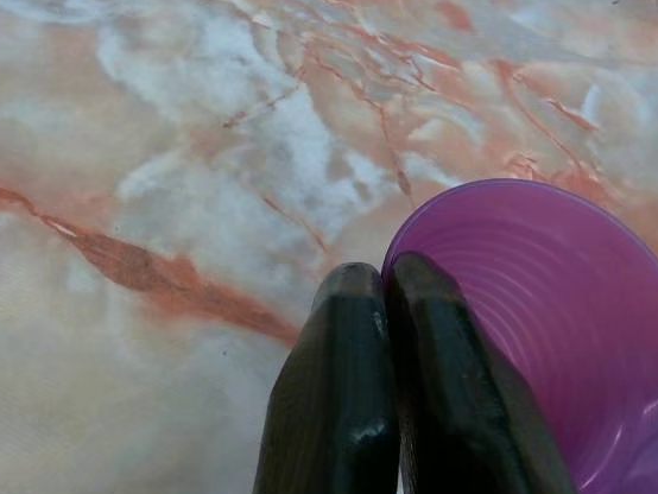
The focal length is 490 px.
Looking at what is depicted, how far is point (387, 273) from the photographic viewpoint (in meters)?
0.101

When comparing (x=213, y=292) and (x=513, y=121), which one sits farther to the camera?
(x=513, y=121)

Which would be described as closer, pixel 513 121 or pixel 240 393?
pixel 240 393

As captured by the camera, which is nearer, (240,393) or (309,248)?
(240,393)

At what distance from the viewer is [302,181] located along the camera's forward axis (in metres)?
0.212

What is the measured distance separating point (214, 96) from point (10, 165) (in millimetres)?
87

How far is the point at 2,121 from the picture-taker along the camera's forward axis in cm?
20.0

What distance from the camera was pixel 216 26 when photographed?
9.67 inches

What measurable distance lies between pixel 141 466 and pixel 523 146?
221 millimetres

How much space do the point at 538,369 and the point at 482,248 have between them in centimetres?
4.0

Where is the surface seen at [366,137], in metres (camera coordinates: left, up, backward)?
(-0.018, 0.053, -0.230)

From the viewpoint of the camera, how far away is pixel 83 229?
0.607 feet

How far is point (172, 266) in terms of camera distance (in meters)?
0.185

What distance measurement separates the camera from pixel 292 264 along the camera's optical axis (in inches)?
7.63

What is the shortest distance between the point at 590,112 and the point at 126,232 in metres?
0.252

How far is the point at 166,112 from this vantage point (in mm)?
216

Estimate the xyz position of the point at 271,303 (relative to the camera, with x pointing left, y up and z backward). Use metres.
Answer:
(0.022, -0.021, -0.185)

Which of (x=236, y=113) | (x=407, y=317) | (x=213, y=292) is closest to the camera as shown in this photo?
(x=407, y=317)

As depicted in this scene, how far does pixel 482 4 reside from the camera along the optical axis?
29.7cm

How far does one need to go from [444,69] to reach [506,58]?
1.73 inches

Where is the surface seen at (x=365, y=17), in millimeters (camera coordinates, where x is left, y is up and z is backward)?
(-21, 130, -271)

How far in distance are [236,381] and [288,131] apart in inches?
4.51

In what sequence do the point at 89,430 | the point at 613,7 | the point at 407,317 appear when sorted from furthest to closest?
the point at 613,7 > the point at 89,430 > the point at 407,317
